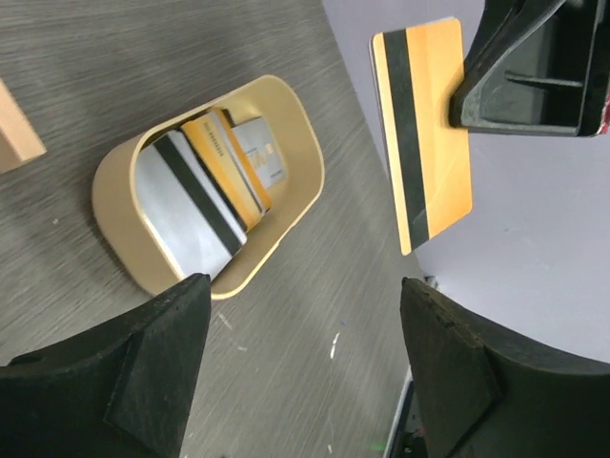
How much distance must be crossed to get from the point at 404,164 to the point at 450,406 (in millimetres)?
92

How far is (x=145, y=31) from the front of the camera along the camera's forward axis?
270 millimetres

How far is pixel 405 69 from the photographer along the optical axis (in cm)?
15.0

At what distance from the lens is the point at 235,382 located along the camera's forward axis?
0.284 meters

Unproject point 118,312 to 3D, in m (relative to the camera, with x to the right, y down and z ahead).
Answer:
(-0.100, 0.045, 0.222)

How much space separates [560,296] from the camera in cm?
61.8

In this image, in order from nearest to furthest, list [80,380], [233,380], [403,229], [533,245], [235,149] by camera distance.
[80,380], [403,229], [233,380], [235,149], [533,245]

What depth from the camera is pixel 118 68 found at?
248mm

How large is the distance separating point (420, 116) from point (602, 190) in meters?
0.487

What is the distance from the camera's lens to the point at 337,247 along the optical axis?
0.435 metres

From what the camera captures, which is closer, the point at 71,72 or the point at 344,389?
the point at 71,72

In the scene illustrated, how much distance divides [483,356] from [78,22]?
10.39 inches

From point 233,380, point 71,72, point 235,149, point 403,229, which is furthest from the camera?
point 235,149

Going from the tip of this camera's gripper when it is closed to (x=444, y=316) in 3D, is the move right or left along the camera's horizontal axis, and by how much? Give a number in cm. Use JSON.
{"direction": "right", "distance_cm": 3.4}

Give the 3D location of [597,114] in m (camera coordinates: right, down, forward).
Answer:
(0.140, -0.055, 0.194)

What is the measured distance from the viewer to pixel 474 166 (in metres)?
0.562

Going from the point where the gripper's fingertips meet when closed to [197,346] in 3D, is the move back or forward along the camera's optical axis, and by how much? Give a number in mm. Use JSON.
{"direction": "back", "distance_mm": 20}

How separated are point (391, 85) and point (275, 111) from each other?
8.05 inches

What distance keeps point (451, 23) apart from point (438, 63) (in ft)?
0.057

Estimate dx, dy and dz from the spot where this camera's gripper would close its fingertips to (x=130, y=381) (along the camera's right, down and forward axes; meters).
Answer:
(-0.034, 0.011, -0.068)

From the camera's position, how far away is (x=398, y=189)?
158 millimetres

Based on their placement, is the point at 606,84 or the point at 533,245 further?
the point at 533,245

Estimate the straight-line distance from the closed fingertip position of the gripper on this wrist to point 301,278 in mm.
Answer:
222

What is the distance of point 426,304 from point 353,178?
1.291 feet

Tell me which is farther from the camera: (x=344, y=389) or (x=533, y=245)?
(x=533, y=245)

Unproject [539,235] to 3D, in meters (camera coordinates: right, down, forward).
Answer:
(0.335, 0.009, 0.579)

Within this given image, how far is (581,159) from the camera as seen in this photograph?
0.506m
